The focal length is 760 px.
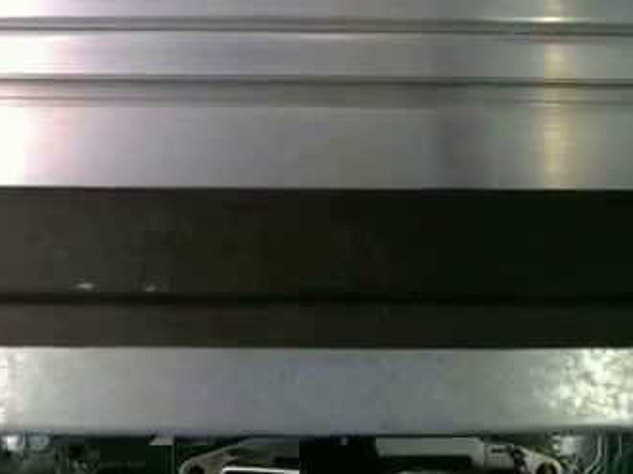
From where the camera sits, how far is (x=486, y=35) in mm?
235

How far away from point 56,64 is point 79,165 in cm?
3.2

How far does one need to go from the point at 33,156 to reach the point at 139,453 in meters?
0.10

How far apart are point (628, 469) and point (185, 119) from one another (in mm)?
161

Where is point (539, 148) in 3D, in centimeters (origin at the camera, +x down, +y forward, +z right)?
(-2.8, 23.9, 7.0)

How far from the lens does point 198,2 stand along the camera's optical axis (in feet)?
0.75

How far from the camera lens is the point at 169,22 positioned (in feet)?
0.75

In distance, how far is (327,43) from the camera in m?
0.23

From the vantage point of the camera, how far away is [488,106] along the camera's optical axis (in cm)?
23.8

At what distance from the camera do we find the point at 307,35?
0.23 metres

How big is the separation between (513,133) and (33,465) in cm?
16.9

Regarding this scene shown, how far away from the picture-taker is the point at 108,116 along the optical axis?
23.2 centimetres

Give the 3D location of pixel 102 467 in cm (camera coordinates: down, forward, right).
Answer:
(6.1, 20.5, -5.7)

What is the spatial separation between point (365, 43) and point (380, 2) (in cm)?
1.3

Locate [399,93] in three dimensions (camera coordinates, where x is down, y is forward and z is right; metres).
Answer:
(-0.045, 0.237, 0.026)

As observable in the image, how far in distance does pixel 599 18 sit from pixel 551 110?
3.2cm

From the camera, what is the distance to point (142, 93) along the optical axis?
9.14 inches

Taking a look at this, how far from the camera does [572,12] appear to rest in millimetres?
233
